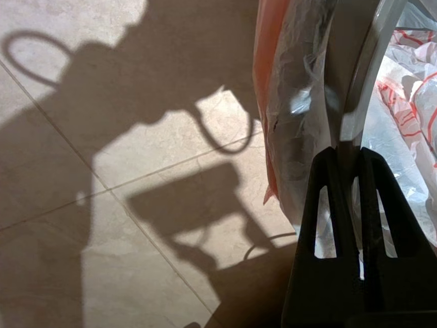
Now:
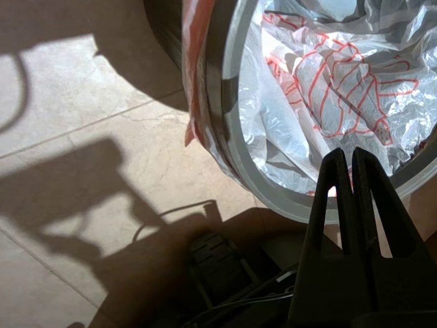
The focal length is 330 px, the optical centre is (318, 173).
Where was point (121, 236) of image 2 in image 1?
[234, 253]
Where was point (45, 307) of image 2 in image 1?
[172, 303]
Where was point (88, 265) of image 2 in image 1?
[205, 274]
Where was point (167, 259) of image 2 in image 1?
[274, 280]
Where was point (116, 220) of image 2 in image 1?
[231, 238]
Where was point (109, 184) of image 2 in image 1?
[227, 204]
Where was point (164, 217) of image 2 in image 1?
[274, 240]
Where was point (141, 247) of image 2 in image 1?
[250, 265]
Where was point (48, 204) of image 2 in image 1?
[178, 217]
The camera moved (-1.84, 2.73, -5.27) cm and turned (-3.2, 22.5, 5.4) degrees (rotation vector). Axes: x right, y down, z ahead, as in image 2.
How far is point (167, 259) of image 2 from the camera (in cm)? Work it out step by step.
Same point in image 1: (274, 280)
Lens distortion: small
Without the rotation = (274, 280) rotated by (3.2, -22.5, -5.4) degrees = (141, 284)
Disparity in x = 141 - 167 = -26 px
Pixels from centre = 141 - 318 = -177 px
Depth = (focal length * move right - pixels from centre * move ahead) / disparity = (330 * (-1.84) - (-177) * (-5.27)) / (-26) = (-607.2 - 932.79) / (-26) = -1539.99 / (-26) = 59.2 cm
